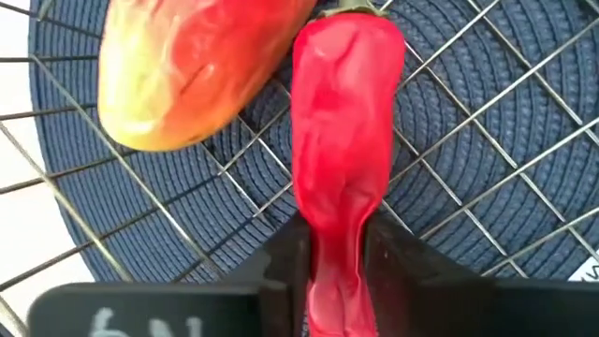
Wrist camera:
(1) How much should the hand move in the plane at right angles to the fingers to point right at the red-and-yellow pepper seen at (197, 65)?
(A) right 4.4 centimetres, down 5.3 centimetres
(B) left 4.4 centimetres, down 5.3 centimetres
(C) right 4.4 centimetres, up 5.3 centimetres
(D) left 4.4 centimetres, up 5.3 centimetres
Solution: D
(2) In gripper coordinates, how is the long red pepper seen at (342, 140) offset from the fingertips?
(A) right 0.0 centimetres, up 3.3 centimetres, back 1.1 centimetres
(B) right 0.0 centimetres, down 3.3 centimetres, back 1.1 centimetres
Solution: A
